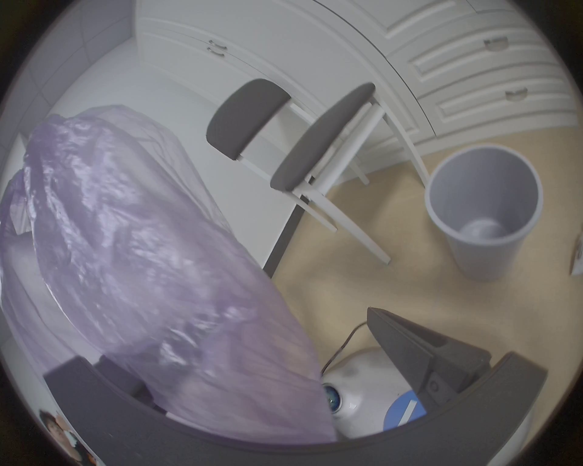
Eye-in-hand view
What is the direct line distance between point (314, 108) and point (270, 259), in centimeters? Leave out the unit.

98

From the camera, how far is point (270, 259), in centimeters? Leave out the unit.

114

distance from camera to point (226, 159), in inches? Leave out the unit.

40

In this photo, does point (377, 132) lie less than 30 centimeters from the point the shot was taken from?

no

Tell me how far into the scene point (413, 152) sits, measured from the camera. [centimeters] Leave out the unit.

39

